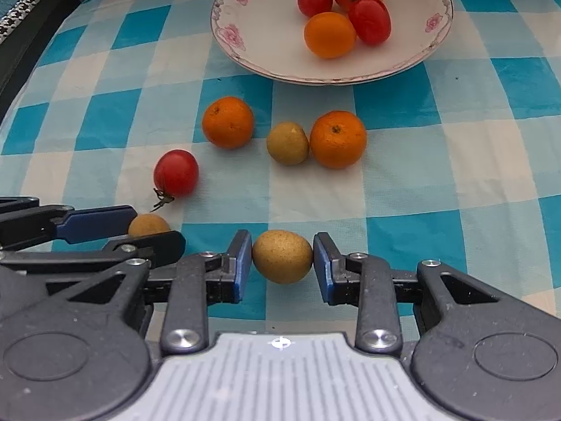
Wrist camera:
1. How wide does the mandarin at (338, 136) measure? Answer in cm. Return JSON.
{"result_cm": 3.2}
2. Pick the farther one: the white flowered plate or the mandarin at (338, 136). Return JSON.
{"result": "white flowered plate"}
3. How much is the distance from the mandarin at (338, 136) to the white flowered plate at (258, 22)? Answer in cm. Return JSON.
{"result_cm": 13.1}
